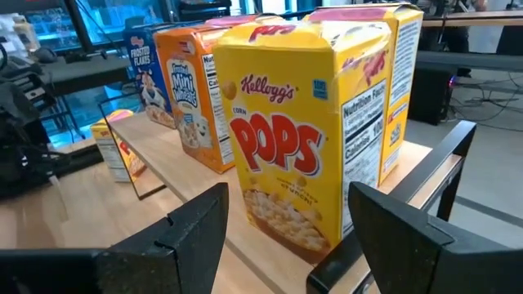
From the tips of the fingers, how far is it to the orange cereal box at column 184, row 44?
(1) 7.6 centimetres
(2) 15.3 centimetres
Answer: 2
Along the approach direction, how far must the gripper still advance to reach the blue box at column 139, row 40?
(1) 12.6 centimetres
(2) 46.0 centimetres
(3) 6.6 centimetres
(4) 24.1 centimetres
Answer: 4
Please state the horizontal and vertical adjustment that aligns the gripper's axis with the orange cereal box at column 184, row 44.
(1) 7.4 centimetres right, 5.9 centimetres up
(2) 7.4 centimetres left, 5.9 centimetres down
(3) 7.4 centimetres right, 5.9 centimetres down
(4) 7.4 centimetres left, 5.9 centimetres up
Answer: 4
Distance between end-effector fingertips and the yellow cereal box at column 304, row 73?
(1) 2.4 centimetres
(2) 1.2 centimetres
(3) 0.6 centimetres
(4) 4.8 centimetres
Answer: 4
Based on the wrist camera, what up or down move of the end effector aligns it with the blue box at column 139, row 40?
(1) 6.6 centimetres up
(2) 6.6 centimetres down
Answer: 1
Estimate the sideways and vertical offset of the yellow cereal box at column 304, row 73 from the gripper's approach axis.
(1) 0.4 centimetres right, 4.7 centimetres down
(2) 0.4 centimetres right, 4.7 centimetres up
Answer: 2
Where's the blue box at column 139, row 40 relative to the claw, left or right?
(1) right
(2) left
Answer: 2
